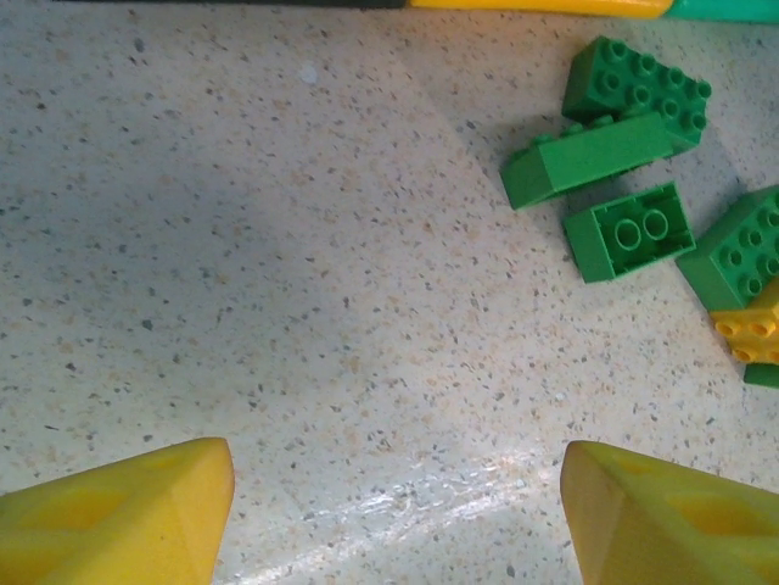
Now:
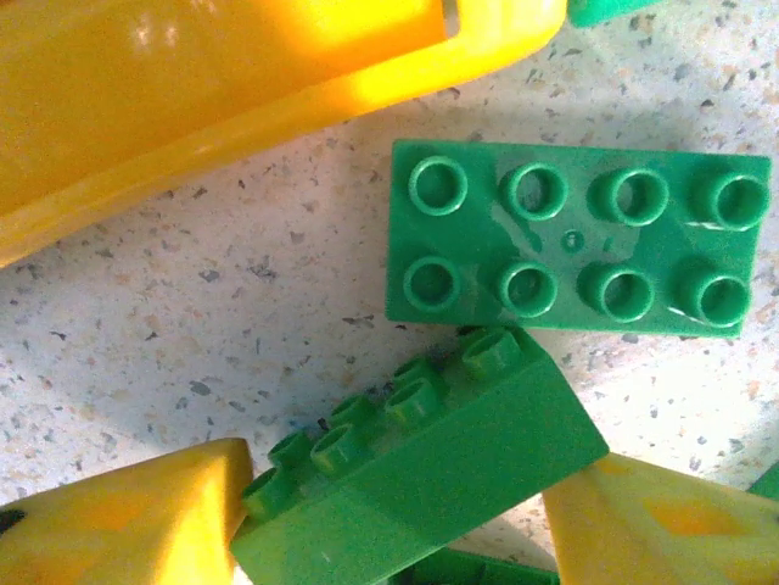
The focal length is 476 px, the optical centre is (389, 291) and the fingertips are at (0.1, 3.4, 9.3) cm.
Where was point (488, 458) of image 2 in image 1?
[639, 138]
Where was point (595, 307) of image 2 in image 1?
[660, 111]
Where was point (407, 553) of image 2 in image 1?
[612, 164]
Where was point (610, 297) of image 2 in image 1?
[666, 107]
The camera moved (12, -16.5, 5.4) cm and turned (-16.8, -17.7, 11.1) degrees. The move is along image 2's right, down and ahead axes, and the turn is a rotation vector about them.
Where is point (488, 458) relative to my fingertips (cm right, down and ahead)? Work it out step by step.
In image 1: (639, 138)
Lens distortion: small
With the camera's turn undone = (639, 138) rotated by (16.8, 17.7, -11.1) degrees = (885, -207)
Shift in y = -207 − 458 = -665 px
Pixels from centre = -207 − 291 = -498 px
Depth = (focal length × move down − pixels from centre × move ahead) ÷ shift = (476 × (-16.5) − (-498) × 5.4) ÷ (-665) = (-7854 − (-2689.2)) ÷ (-665) = -5164.8 ÷ (-665) = 7.8 cm
Right of the camera = (x − centre x) × depth ÷ focal length = (488 − 389) × 7.8 ÷ 476 = 1.6 cm
Down from the camera = (y − centre y) × depth ÷ focal length = (458 − 291) × 7.8 ÷ 476 = 2.7 cm
From the fingertips = (right, down, depth) − fingertips = (1.6, 2.7, 7.8) − (0.1, 3.4, 9.3) = (1.5, -0.7, -1.5) cm
Between the fingers? maybe
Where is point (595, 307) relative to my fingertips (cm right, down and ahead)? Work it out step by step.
In image 1: (660, 111)
Lens distortion: small
With the camera's turn undone = (660, 111) rotated by (16.8, 17.7, -11.1) degrees = (929, -275)
Shift in y = -275 − 307 = -582 px
Pixels from centre = -275 − 291 = -566 px
Depth = (focal length × move down − pixels from centre × move ahead) ÷ shift = (476 × (-16.5) − (-566) × 5.4) ÷ (-582) = (-7854 − (-3056.4)) ÷ (-582) = -4797.6 ÷ (-582) = 8.2 cm
Right of the camera = (x − centre x) × depth ÷ focal length = (595 − 389) × 8.2 ÷ 476 = 3.5 cm
Down from the camera = (y − centre y) × depth ÷ focal length = (307 − 291) × 8.2 ÷ 476 = 0.3 cm
From the fingertips = (right, down, depth) − fingertips = (3.5, 0.3, 8.2) − (0.1, 3.4, 9.3) = (3.4, -3.1, -1.1) cm
Between the fingers? no
